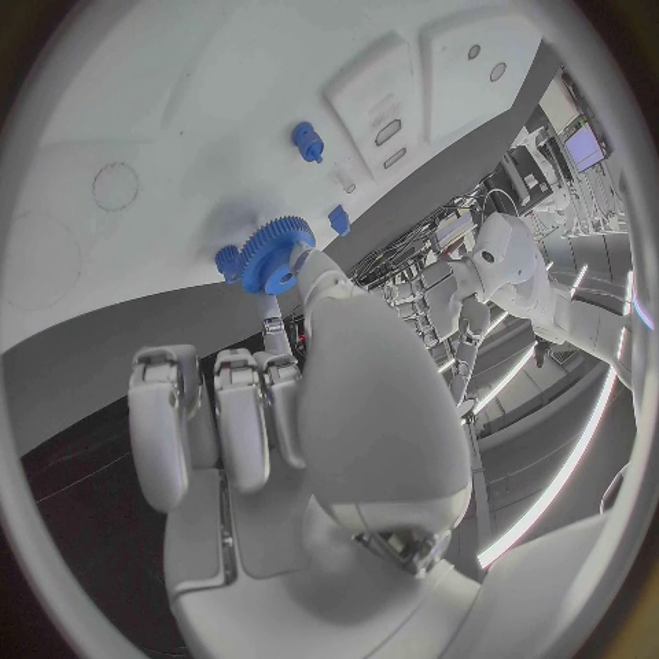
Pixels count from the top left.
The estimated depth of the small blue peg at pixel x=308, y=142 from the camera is 8 cm.
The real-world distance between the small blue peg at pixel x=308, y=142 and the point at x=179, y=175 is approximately 7 cm.
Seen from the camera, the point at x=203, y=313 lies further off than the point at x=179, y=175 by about 16 cm.
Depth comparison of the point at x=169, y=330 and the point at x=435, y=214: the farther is the point at x=435, y=214.
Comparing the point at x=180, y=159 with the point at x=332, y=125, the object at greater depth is the point at x=332, y=125.
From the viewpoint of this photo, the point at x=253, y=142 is 7 cm away.
